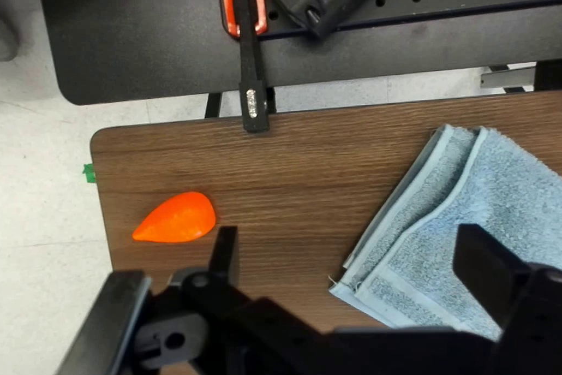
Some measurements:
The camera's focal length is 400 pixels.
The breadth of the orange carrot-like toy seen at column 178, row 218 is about 3.8 centimeters.
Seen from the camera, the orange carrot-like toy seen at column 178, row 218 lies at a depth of 33.7 centimeters.
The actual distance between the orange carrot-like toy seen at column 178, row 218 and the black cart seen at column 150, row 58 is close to 14.1 centimeters.
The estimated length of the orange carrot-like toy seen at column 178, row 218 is 7.2 centimeters.
